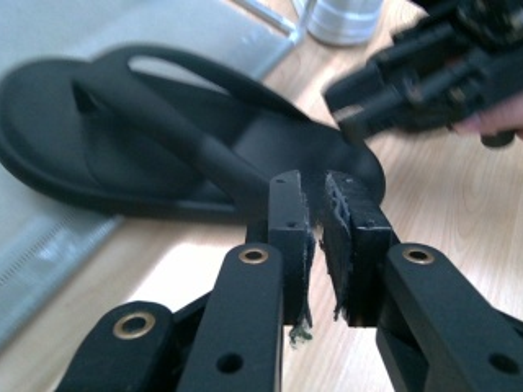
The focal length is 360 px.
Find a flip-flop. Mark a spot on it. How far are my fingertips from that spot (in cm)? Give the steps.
Where the fingertips would meet: pixel (309, 202), depth ≈ 11.2 cm
Flip-flop: pixel (131, 142), depth ≈ 23.8 cm
Ahead = object depth - fingertip depth = 23.8 - 11.2 = 12.6 cm
Right of the fingertips ≈ -10.8 cm
Down from the fingertips ≈ -3.8 cm
Total distance = √(ahead² + right² + down²) = √(12.6² + (-10.8)² + (-3.8)²) = 17.0 cm
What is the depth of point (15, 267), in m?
0.21
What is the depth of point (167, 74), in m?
0.29
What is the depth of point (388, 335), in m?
0.08
